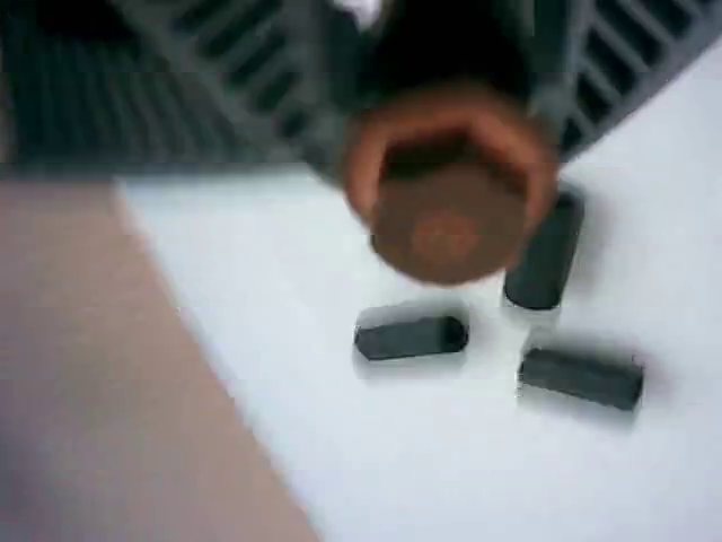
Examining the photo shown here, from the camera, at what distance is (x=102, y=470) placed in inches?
8.11

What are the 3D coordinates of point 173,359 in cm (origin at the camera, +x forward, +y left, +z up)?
(23.8, 8.1, -4.4)

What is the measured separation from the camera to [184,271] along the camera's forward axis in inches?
10.11

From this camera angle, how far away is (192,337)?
9.68 inches

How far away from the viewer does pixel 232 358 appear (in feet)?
0.817

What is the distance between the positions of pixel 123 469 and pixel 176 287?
0.275 ft

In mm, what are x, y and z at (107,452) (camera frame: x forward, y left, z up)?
(210, 98, -76)

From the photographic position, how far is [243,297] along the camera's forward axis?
10.47 inches

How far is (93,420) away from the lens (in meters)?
0.212

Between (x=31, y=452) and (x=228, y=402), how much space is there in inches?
3.10

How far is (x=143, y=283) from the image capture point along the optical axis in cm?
24.6

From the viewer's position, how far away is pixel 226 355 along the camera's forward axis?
248 mm

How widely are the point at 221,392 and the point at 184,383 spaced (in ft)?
0.057

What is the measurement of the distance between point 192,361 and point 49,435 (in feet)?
0.206
